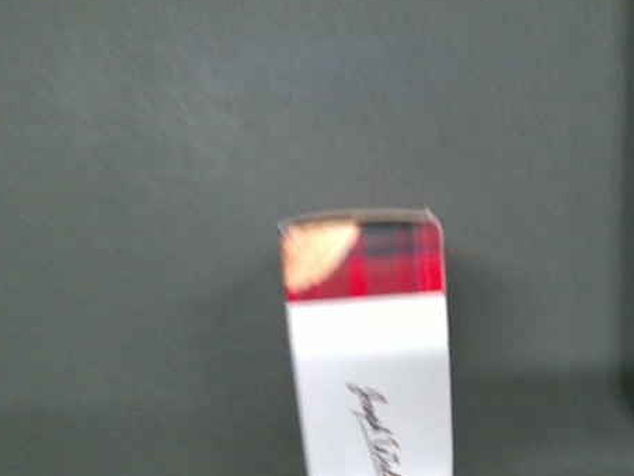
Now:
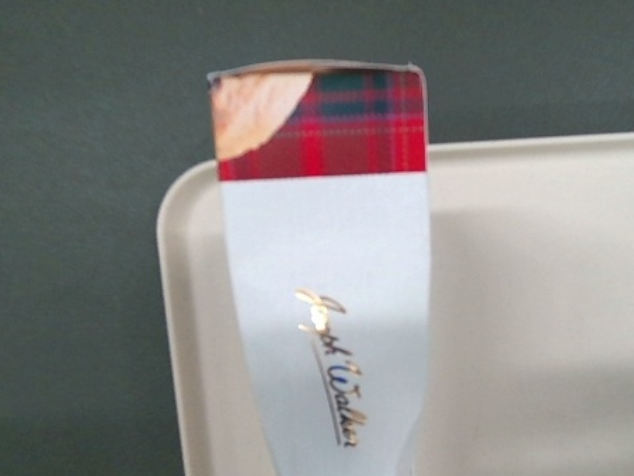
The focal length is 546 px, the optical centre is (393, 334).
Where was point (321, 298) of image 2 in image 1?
moved
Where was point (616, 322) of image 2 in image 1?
out of view
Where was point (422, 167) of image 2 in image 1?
moved
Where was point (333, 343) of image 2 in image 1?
moved
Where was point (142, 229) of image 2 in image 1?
out of view
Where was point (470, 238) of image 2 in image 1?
out of view
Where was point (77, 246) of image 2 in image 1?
out of view
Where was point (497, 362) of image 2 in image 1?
out of view
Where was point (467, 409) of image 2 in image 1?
out of view
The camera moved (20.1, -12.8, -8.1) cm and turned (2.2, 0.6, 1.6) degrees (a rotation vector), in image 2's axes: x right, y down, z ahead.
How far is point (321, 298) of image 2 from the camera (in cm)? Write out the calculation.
Match in image 1: it moved, so can't triangulate
Depth by eye ≈ 10.3 cm
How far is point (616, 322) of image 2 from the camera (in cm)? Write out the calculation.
Match in image 1: out of view, so can't triangulate
Depth by eye ≈ 28.3 cm
